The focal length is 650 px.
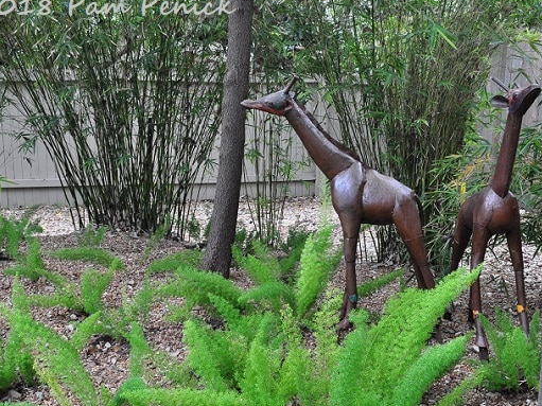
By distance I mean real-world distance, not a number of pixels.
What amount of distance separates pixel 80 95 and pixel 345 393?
2904mm

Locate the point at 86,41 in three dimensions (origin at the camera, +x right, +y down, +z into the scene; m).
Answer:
(-0.99, -0.87, 3.49)

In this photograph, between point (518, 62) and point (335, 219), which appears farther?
point (335, 219)

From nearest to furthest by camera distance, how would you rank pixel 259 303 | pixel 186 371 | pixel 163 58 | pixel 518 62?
pixel 186 371
pixel 259 303
pixel 163 58
pixel 518 62

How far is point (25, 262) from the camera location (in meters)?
3.23

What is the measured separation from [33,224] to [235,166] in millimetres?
1572

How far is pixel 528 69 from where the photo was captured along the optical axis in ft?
16.3

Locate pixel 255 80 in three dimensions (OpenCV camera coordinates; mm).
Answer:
(-95, -736, 3905)

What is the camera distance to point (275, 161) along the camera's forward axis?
4.44 metres

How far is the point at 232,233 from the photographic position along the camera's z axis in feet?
9.89

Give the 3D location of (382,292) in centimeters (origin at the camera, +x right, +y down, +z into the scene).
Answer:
(54, 43, 315)

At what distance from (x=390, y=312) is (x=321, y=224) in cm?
68

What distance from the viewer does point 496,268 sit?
3798 millimetres

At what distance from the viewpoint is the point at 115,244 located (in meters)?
3.92

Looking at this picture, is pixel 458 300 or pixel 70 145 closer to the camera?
pixel 458 300

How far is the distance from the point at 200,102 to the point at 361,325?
7.90ft

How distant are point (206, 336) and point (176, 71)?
2.18 metres

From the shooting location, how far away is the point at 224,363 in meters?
2.11

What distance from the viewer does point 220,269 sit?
9.89ft

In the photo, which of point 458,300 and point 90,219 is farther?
point 90,219

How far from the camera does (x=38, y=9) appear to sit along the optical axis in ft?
10.9

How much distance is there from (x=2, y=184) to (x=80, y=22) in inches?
153

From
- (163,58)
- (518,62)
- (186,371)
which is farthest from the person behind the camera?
(518,62)
